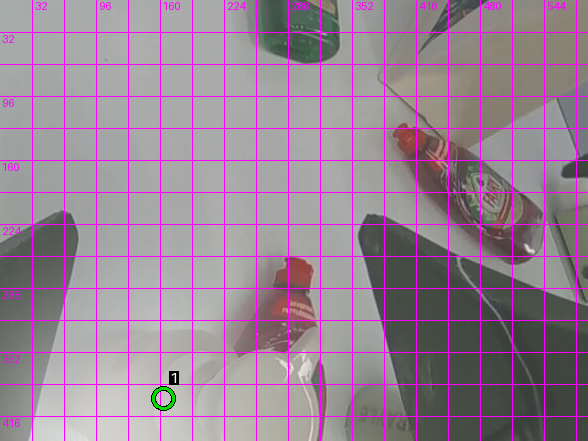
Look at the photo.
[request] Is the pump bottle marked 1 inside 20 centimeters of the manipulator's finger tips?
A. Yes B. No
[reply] A
